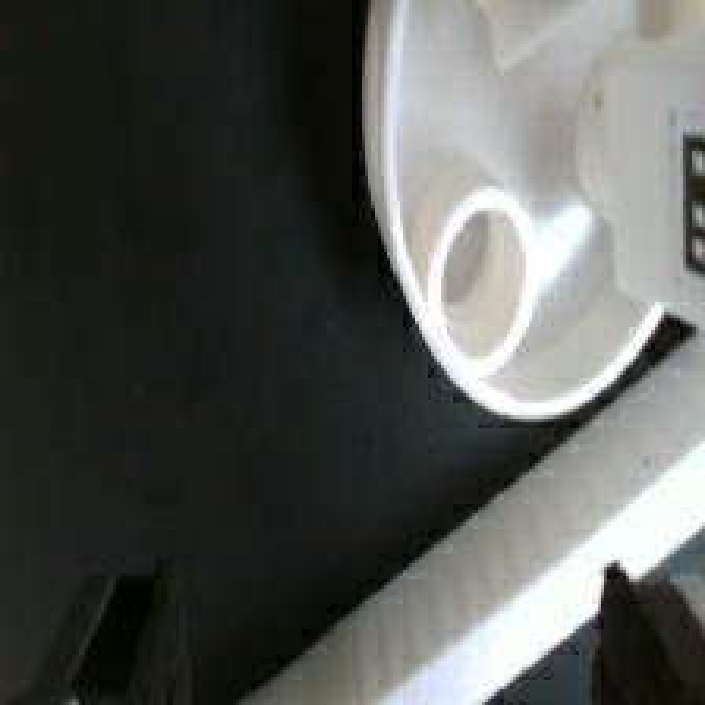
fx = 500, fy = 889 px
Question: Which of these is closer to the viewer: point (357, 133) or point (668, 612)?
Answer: point (668, 612)

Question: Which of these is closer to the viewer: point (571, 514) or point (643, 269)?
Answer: point (643, 269)

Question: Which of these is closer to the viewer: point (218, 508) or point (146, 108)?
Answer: point (146, 108)

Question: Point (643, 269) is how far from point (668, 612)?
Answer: approximately 8.1 cm

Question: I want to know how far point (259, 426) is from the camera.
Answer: approximately 17.6 cm

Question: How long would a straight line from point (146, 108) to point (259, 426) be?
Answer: approximately 6.8 cm

